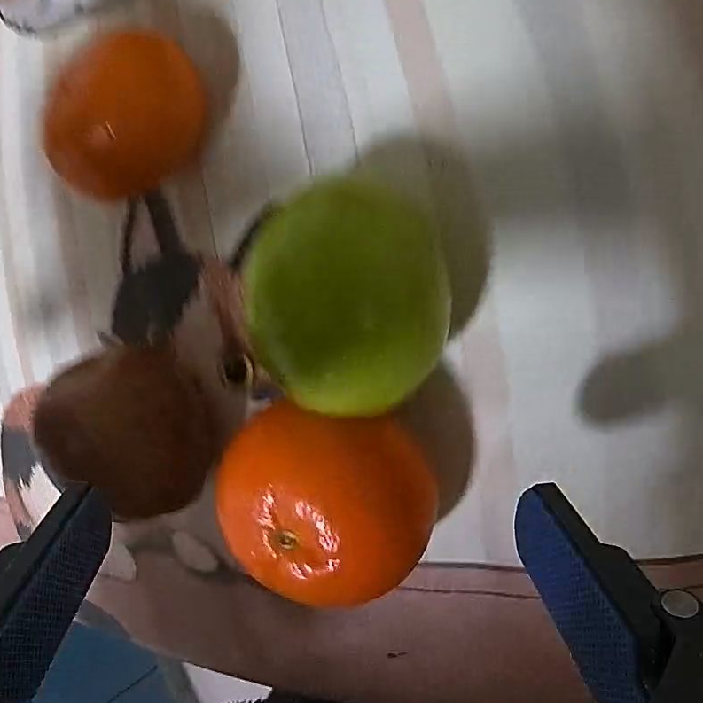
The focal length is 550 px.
Quick check: is the green apple more than 0.03 meters wide? Yes or no? Yes
Answer right or left: where is the green apple relative to the brown fruit near (136, 432) in the photo? right
Considering only the image's vertical axis, to reach the brown fruit near (136, 432), which way does the green apple need to move? down
